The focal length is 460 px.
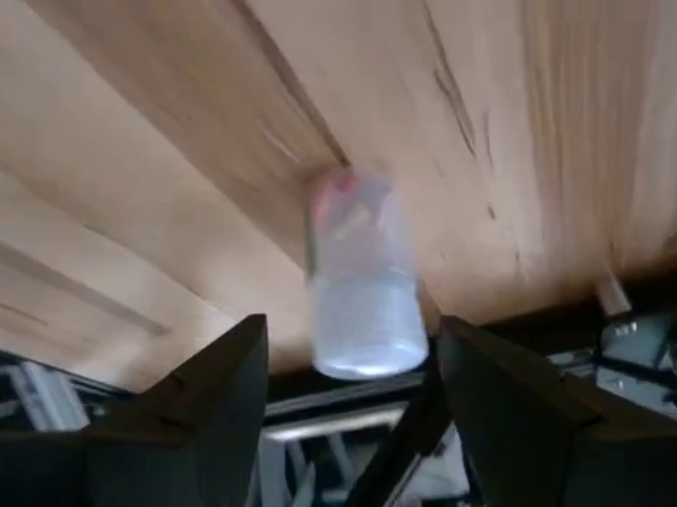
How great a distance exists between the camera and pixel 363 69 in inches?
4.63

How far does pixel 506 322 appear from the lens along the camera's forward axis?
10.23 inches

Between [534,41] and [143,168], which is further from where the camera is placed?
[143,168]

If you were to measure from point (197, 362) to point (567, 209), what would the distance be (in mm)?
153

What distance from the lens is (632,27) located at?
116 millimetres

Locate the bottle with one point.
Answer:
(361, 281)

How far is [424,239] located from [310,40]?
0.097 meters

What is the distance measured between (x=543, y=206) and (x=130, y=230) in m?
0.152

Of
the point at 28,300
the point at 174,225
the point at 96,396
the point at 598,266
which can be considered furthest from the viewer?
the point at 96,396

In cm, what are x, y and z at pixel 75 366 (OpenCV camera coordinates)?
(-15.4, 6.6, 25.9)

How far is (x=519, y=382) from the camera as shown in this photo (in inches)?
2.87

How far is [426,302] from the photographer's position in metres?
0.231

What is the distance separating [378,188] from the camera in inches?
5.74

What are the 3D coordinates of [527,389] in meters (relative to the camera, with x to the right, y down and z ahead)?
(0.029, 0.021, 0.071)

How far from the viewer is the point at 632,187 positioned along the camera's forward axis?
170mm

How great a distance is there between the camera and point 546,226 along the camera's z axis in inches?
7.29

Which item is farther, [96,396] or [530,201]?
[96,396]

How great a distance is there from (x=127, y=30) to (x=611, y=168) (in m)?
0.154
